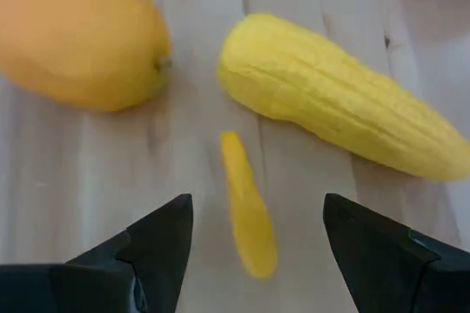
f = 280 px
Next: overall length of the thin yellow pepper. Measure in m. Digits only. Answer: 0.067
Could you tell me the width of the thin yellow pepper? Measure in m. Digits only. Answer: 0.015
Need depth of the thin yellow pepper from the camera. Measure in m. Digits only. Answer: 0.121
